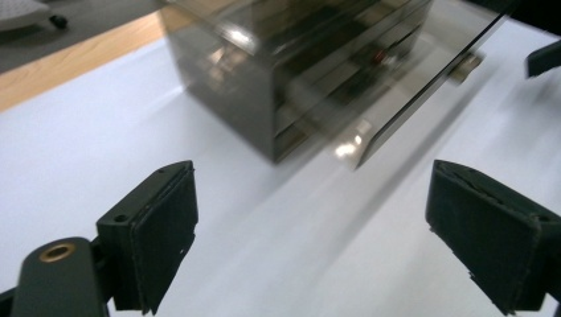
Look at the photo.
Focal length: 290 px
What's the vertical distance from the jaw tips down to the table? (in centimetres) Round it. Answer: The fingertips are 11 cm off the table.
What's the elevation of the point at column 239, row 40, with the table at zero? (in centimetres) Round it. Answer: Measured up from the table, the point at column 239, row 40 is at 11 cm.
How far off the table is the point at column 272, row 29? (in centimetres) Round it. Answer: Measured up from the table, the point at column 272, row 29 is at 10 cm.
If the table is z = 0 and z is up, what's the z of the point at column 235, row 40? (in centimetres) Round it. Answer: Relative to the table, the height of the point at column 235, row 40 is 11 cm.
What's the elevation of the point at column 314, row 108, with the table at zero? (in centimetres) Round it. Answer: Measured up from the table, the point at column 314, row 108 is at 9 cm.
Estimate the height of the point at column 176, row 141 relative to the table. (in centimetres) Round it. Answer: The point at column 176, row 141 is 0 cm above the table.
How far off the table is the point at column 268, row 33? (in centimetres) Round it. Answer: The point at column 268, row 33 is 10 cm above the table.
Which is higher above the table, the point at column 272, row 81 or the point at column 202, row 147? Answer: Of the point at column 272, row 81 and the point at column 202, row 147, the point at column 272, row 81 is higher.
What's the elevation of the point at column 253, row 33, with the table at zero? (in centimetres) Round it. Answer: The point at column 253, row 33 is 11 cm above the table.
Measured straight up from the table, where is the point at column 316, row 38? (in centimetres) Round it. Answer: Relative to the table, the height of the point at column 316, row 38 is 10 cm.
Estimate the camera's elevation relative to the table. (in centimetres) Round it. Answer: The camera is 21 cm above the table.
